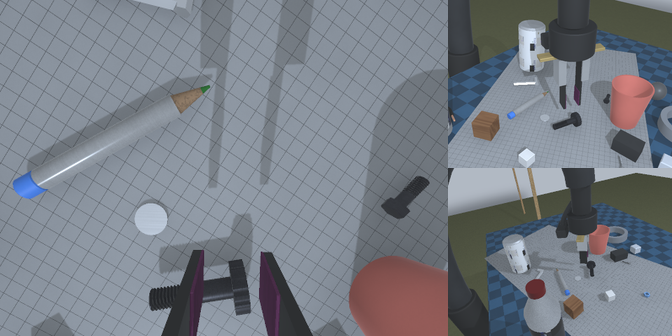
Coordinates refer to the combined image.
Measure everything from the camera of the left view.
direct distance the bolt at (212,290)–pixel (45,288) - 10.4 centimetres
the coin at (151,219) range from camera - 13.8 centimetres
depth to the bolt at (212,290) - 12.4 centimetres
range to the cup at (445,333) - 8.7 centimetres
sensor-to-pixel (65,186) distance - 13.7 centimetres
the marker at (105,143) depth (from camera) - 12.5 centimetres
3D dist the cup at (445,333) to the marker at (105,143) - 17.3 centimetres
pixel (45,288) distance from lens - 13.8 centimetres
